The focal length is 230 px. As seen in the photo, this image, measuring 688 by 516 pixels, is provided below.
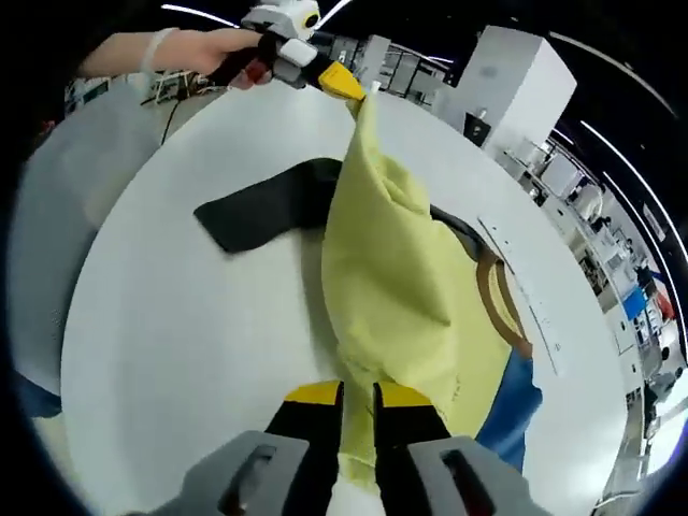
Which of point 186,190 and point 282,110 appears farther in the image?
point 282,110

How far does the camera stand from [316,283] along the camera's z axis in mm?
181

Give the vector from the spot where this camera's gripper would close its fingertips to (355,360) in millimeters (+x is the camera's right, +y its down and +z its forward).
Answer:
(-12, -4, 5)

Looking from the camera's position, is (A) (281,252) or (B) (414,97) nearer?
(A) (281,252)

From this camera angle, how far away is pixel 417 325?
140mm

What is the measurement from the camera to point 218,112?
0.374 metres

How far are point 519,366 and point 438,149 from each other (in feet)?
1.917

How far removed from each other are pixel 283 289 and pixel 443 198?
30.8 centimetres

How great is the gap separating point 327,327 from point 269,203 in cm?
14.1

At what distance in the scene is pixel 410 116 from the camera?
2.576 feet

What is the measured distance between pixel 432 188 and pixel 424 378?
331 mm

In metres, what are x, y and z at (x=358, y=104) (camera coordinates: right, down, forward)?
(0.003, -0.168, 0.176)

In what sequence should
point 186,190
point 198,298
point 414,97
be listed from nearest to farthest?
point 198,298 < point 186,190 < point 414,97

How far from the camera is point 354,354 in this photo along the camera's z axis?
133mm

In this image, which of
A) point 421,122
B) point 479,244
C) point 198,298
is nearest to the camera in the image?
point 198,298

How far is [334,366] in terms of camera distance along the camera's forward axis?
146 millimetres

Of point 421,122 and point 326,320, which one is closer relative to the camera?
point 326,320

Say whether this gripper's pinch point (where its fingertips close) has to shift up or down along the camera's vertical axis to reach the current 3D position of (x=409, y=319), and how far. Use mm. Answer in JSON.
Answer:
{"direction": "up", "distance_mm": 27}

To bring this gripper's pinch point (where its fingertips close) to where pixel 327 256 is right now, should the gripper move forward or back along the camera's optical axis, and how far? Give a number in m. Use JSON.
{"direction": "forward", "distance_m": 0.037}

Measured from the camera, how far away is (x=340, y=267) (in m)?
0.159

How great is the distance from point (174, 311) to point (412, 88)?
6139 millimetres

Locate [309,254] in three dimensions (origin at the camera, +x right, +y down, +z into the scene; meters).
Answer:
(-0.041, -0.019, 0.196)

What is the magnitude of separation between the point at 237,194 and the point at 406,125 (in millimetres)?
669

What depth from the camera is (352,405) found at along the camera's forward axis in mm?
131

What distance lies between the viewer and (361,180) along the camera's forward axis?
155 mm

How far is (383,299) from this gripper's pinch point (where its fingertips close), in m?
0.045

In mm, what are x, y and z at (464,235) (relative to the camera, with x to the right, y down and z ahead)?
(149, -55, 282)
